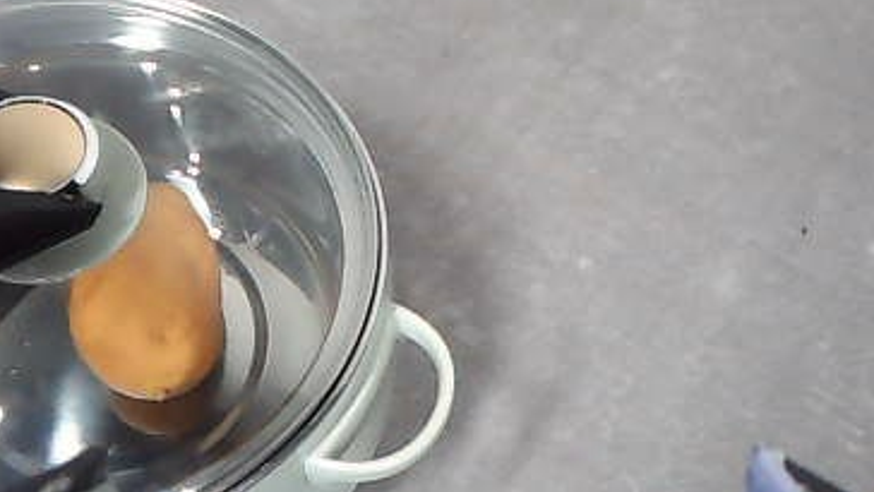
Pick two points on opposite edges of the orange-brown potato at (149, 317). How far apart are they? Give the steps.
True span: about 7.1 cm
Opposite edges: (99, 378), (213, 241)
Span in the image = sqrt((213 - 99)^2 + (378 - 241)^2) = 178 px
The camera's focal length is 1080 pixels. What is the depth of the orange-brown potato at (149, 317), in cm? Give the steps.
Depth = focal length * true span / span in the image = 1080 * 7.1 / 178 = 43.1 cm
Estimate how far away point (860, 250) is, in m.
0.582
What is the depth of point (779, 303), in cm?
56.4
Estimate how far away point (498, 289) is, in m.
0.559
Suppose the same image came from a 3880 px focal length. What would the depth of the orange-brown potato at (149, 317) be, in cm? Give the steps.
Depth = focal length * true span / span in the image = 3880 * 7.1 / 178 = 154.8 cm
